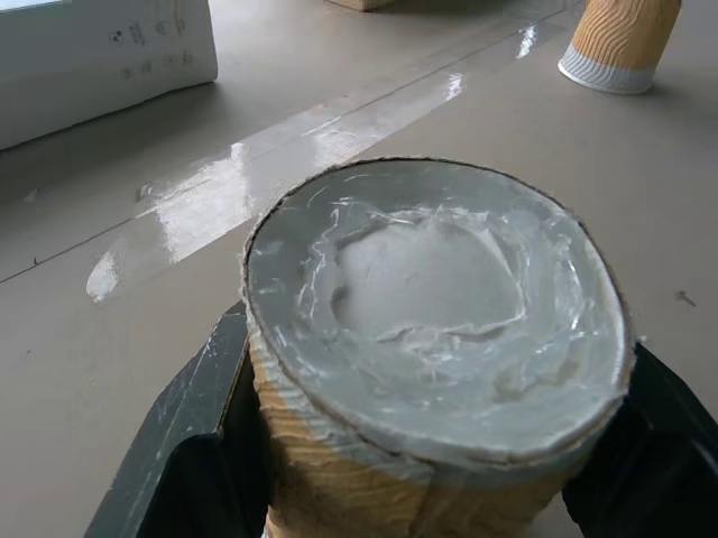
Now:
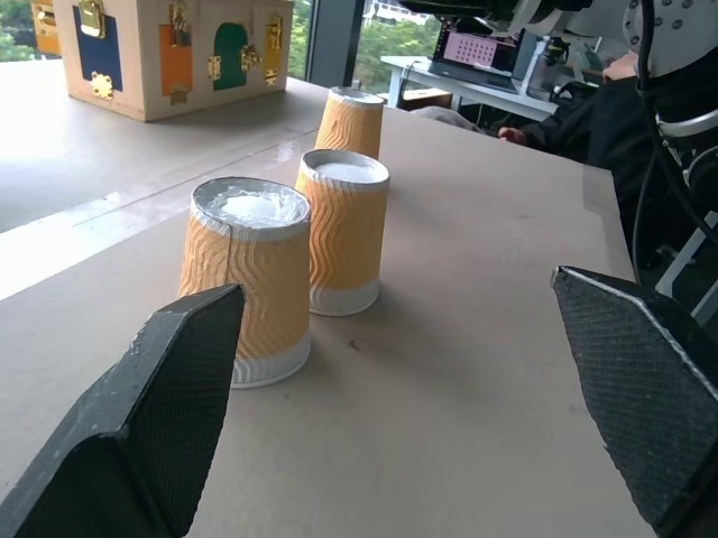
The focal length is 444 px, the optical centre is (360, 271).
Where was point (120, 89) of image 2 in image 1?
out of view
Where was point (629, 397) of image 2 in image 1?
on the gripper
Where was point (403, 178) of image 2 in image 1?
[684, 74]
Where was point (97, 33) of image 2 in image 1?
out of view
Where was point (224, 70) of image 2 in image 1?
out of view
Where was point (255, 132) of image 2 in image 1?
[483, 20]
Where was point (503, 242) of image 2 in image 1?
out of view
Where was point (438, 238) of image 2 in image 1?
out of view
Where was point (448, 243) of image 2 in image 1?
out of view
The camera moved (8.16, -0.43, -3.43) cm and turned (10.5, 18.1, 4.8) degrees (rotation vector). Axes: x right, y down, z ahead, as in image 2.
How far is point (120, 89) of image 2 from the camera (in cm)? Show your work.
In image 1: out of view, so can't triangulate
Estimated depth ≈ 47.6 cm
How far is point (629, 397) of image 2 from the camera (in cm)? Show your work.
In image 1: it moves with the camera, so can't triangulate
Estimated depth ≈ 6.9 cm
